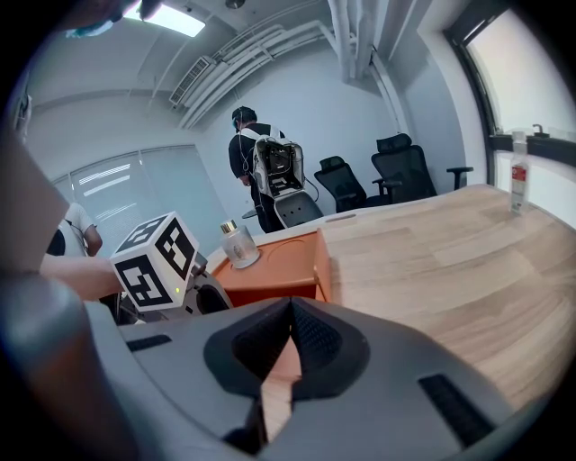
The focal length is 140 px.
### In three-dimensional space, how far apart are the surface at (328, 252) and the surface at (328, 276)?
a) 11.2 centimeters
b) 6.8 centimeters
a) 11.2 centimeters

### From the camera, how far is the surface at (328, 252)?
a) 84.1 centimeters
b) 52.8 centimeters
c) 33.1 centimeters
c) 33.1 centimeters

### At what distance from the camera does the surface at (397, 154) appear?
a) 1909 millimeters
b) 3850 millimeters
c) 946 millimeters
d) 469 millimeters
c) 946 millimeters

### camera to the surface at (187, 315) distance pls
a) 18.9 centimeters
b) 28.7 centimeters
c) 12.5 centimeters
c) 12.5 centimeters

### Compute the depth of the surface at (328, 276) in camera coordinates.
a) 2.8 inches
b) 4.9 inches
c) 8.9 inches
c) 8.9 inches

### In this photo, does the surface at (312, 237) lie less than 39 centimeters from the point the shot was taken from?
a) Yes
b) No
a) Yes

